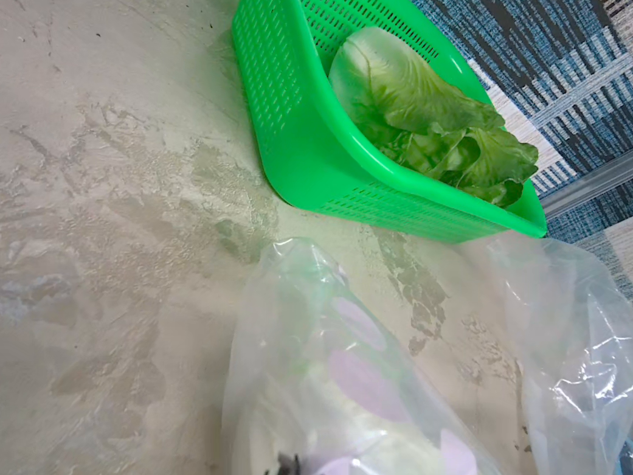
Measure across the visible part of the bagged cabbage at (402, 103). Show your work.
Real span ~ 23.7 cm
Opposite edges: (335, 55), (522, 191)
Apparent span = sqrt((522 - 335)**2 + (191 - 55)**2) = 231 px
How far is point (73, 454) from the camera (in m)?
0.161
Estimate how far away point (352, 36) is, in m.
0.408
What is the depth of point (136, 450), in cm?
17.6
